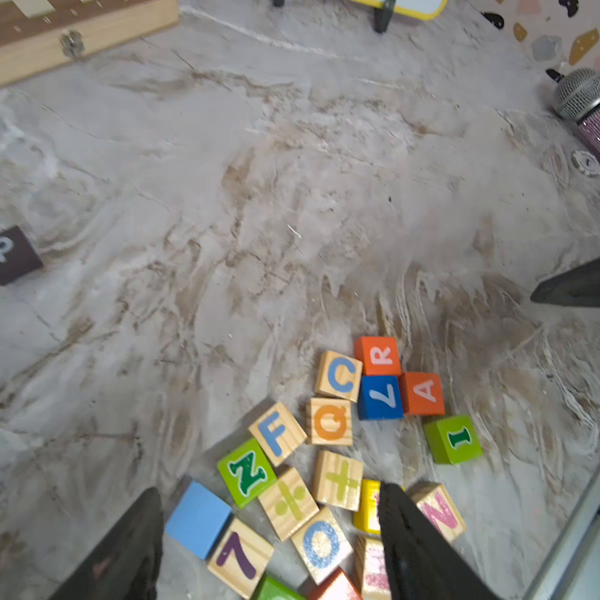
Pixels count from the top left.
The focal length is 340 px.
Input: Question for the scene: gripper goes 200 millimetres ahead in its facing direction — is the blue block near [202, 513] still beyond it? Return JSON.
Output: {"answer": false}
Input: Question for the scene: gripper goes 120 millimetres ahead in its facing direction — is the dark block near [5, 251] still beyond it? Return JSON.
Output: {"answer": true}
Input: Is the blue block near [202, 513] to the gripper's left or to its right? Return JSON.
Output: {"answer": "left"}
